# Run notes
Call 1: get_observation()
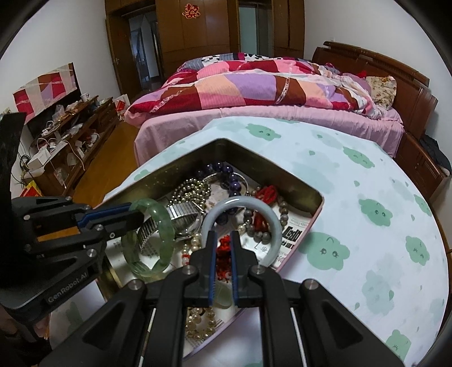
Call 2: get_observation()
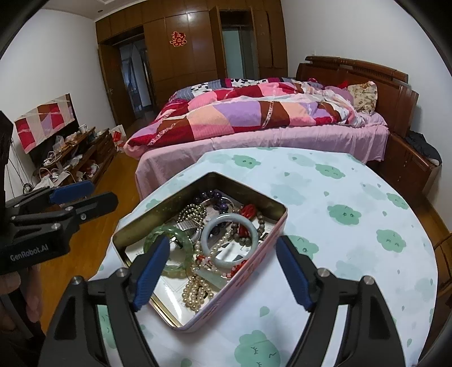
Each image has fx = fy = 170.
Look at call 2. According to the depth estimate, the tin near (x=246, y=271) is 16.7 cm from the camera.
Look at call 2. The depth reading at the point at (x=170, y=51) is 216.4 cm.
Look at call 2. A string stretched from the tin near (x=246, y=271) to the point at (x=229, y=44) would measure 414.8 cm.
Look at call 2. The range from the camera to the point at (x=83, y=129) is 134.5 cm.
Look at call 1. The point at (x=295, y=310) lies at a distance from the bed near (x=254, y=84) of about 86.6 cm.
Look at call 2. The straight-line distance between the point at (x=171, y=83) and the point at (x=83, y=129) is 187.2 cm.
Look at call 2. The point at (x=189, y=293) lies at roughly 17.3 cm from the camera.
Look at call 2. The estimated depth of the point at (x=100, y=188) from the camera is 147.2 cm.
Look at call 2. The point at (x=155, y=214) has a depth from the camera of 23.3 cm.
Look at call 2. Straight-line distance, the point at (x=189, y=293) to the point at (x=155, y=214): 11.8 cm.
